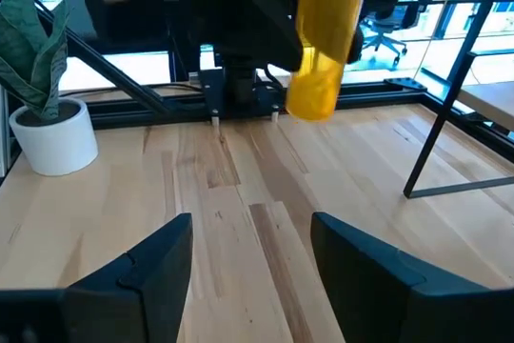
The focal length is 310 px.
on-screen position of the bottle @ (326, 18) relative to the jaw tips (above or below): above
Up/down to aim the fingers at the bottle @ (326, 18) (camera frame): up
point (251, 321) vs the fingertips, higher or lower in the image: lower
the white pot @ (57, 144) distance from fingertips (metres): 0.382
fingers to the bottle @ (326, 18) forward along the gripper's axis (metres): 0.056
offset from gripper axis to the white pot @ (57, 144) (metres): left by 0.236 and down by 0.052
